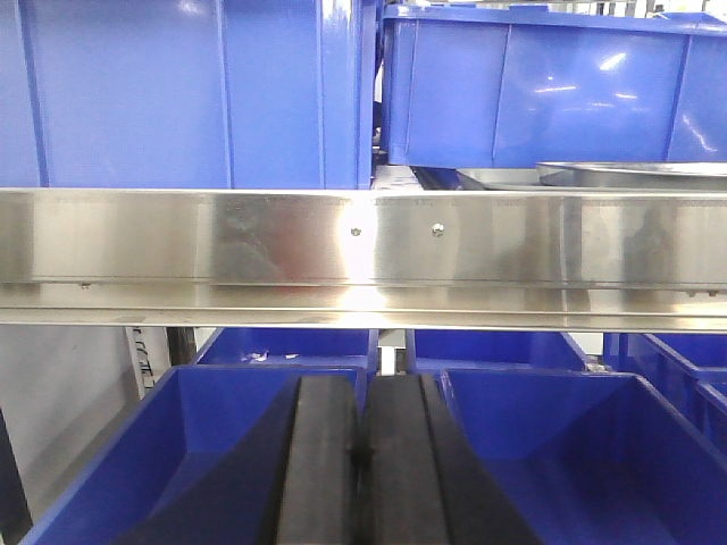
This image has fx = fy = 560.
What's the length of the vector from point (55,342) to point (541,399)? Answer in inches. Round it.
33 in
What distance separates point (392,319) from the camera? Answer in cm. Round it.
40 cm
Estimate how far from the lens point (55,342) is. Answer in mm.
991 mm
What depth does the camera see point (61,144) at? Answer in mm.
419 mm
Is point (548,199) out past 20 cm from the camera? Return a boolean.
True
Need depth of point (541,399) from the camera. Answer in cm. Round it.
90 cm
